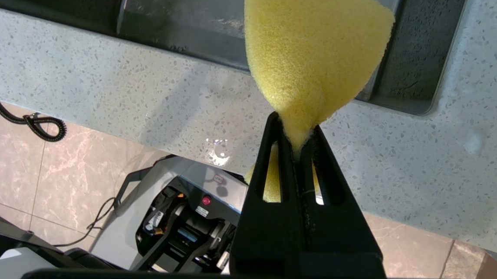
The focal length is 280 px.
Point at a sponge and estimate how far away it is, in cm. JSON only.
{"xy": [318, 25], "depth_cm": 9.8}
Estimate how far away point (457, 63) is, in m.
0.253
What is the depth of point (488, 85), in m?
0.250
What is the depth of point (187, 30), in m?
0.520
